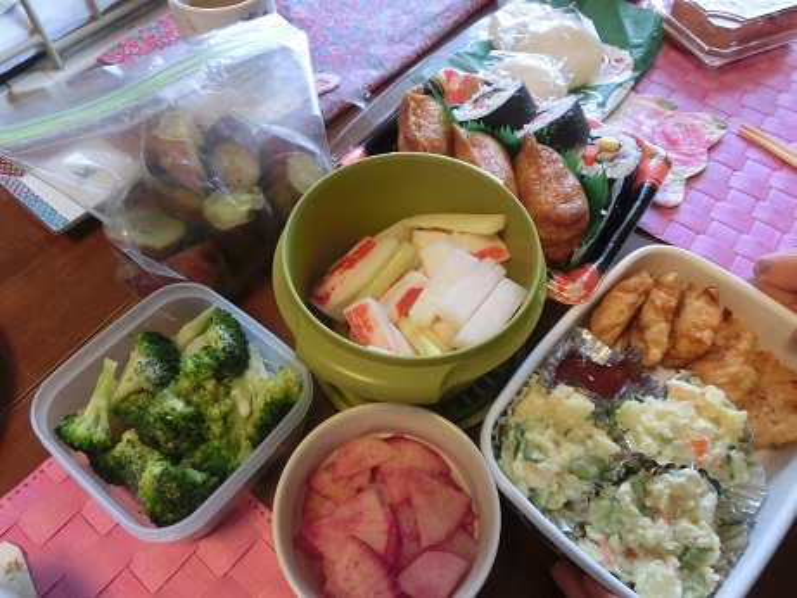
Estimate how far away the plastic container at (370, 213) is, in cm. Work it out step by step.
Edge pixels: (272, 278), (545, 278)
Actual size ≈ 17.2 cm
Apparent size = 545 - 272 = 273 px
Focal length ≈ 580 px
Depth = focal length * actual size / apparent size = 580 * 17.2 / 273 = 36.5 cm
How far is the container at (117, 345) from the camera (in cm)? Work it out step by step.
Edge pixels: (91, 497), (263, 325)
Actual size ≈ 14.6 cm
Apparent size = sqrt((263 - 91)^2 + (497 - 325)^2) = 243 px
Depth = focal length * actual size / apparent size = 580 * 14.6 / 243 = 34.8 cm
